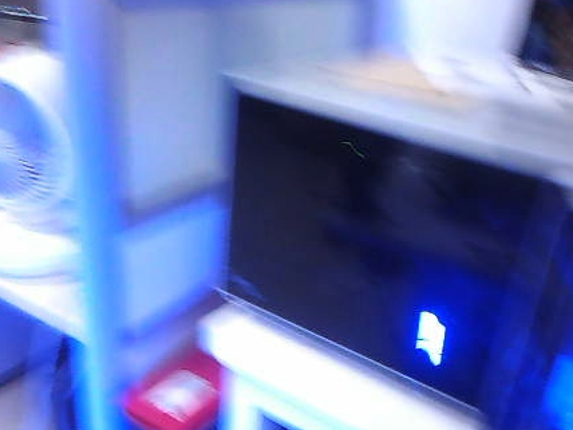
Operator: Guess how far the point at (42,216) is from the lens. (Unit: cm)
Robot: about 78.6 centimeters
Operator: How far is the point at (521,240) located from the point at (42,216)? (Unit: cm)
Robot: about 58.5 centimeters
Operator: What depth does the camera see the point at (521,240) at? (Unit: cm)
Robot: about 45.1 centimeters
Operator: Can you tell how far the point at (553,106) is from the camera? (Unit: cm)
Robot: about 56.8 centimeters
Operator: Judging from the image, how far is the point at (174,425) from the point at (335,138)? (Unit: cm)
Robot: about 39.1 centimeters
